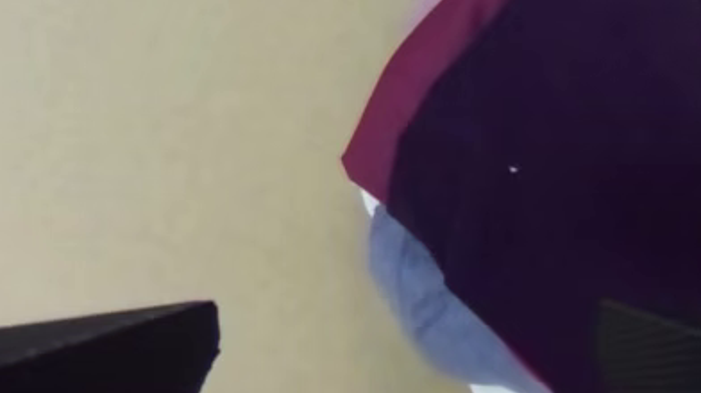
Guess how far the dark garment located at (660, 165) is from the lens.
around 21.5 cm

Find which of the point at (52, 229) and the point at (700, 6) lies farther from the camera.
the point at (52, 229)

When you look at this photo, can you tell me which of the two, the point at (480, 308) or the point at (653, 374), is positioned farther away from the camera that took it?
the point at (480, 308)

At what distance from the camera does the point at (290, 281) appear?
around 38.3 cm

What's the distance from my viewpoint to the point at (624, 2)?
around 22.9 cm

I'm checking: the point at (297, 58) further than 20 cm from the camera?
yes

